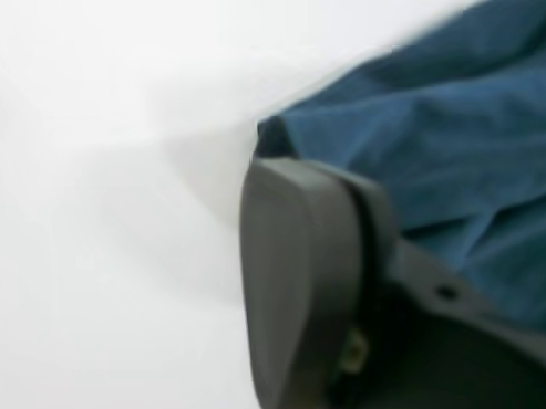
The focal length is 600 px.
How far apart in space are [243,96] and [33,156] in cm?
7.8

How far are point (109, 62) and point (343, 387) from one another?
0.153 metres

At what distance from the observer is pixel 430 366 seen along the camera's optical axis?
0.264 feet

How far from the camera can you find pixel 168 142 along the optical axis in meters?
0.208

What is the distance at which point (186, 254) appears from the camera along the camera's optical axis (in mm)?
212

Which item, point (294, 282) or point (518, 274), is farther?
point (518, 274)

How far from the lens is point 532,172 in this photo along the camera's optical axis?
0.211 m

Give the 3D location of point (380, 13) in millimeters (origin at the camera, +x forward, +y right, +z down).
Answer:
(208, 32, -60)

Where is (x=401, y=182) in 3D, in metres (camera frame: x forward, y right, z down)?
(0.208, 0.038, -0.006)

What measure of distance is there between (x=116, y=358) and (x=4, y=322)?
4.6 centimetres

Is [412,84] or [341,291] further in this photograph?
[412,84]

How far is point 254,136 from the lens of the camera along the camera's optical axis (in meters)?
0.209

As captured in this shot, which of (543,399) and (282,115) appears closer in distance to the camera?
(543,399)

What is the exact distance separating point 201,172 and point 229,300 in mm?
46

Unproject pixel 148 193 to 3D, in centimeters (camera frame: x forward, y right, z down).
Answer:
(21.0, -4.4, -0.4)

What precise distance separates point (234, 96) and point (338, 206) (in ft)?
0.422

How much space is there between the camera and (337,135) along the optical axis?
197 mm

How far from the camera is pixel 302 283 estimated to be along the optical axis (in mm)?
84

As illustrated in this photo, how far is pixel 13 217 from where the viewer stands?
21.1cm

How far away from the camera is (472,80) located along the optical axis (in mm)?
207

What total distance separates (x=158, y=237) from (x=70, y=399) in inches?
2.86
